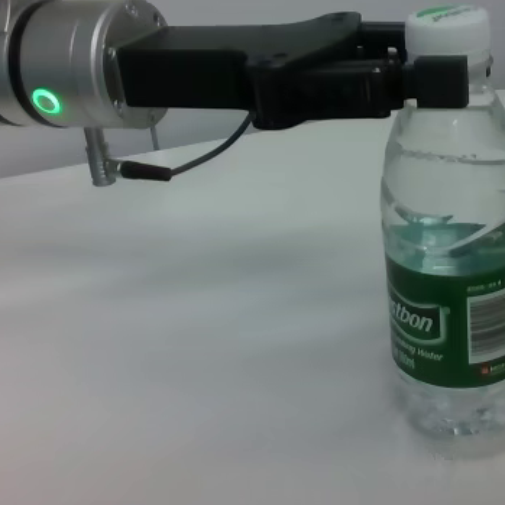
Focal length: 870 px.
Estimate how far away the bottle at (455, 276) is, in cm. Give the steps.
Physical size ≈ 18.1 cm
Endpoints: (455, 6), (455, 434)
Size in the image = 434 − 6 = 428 px
Depth = focal length × physical size / size in the image = 870 × 18.1 / 428 = 36.8 cm
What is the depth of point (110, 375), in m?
0.440
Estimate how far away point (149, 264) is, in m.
0.543
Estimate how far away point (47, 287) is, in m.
0.527
